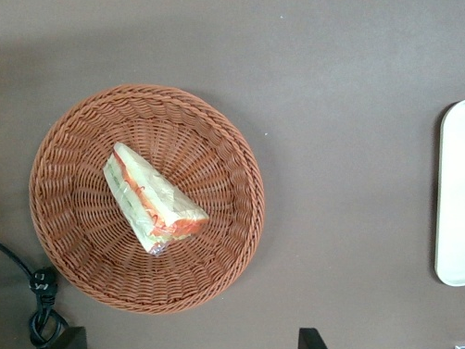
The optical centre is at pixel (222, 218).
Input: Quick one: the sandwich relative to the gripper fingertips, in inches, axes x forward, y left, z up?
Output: (9.0, 2.5, 2.9)
